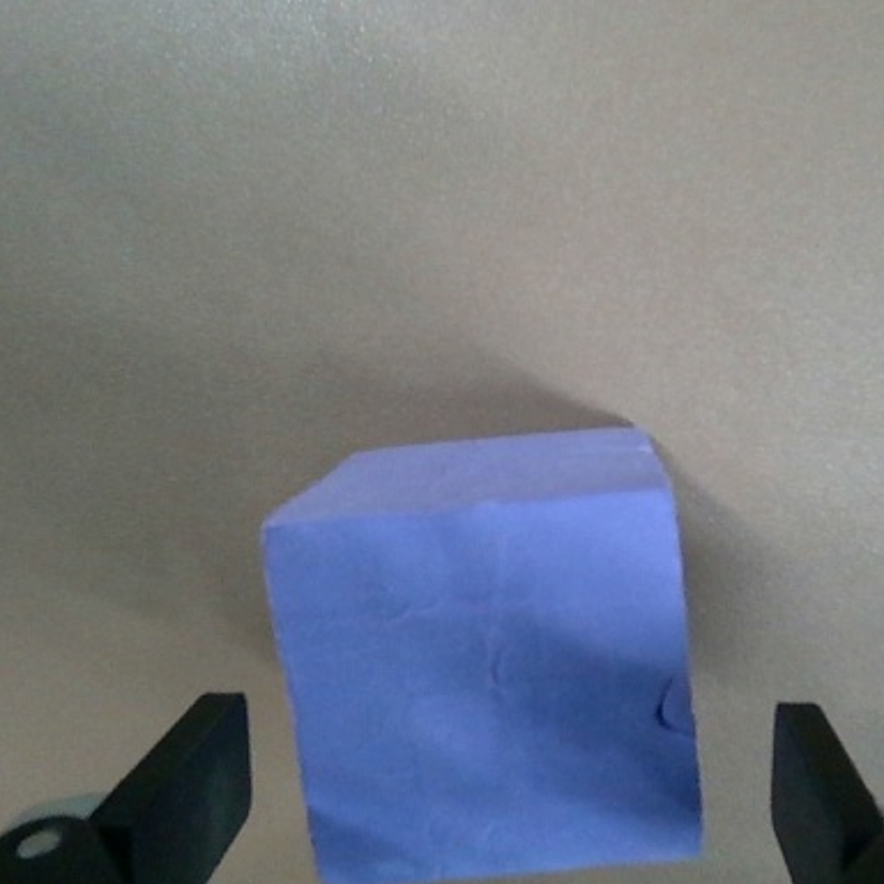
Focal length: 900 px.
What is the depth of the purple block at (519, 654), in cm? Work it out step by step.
True span ≈ 5.8 cm
Edge pixels: (289, 675), (683, 640)
Apparent span = √((683 − 289)² + (675 − 640)²) = 396 px
Depth = focal length × true span / apparent span = 900 × 5.8 / 396 = 13.2 cm
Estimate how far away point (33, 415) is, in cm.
18.7
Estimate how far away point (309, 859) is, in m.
0.200
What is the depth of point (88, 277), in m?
0.182
